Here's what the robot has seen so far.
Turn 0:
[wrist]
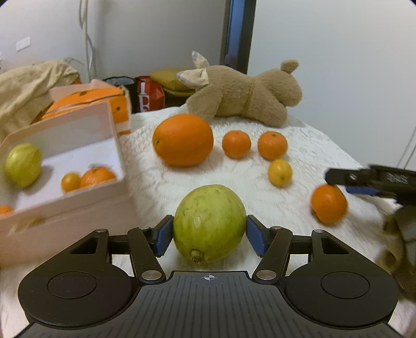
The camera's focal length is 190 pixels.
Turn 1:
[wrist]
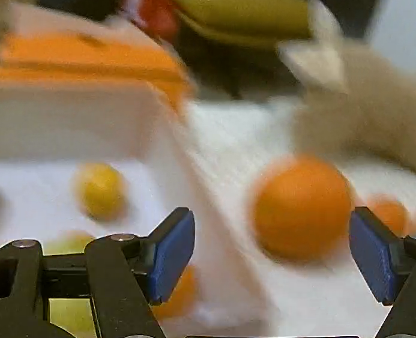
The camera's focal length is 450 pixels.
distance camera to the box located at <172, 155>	29.0 cm
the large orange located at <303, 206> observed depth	27.8 cm
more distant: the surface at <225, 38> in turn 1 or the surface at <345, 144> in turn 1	the surface at <225, 38> in turn 1
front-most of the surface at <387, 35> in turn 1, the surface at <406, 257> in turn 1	the surface at <406, 257> in turn 1
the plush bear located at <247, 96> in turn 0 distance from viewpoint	34.0 cm
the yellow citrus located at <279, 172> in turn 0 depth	22.5 cm
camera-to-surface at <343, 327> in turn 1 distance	26.3 cm
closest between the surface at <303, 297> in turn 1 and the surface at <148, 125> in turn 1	the surface at <303, 297> in turn 1
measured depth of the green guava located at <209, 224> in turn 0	11.2 cm
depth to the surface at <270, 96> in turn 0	33.6 cm
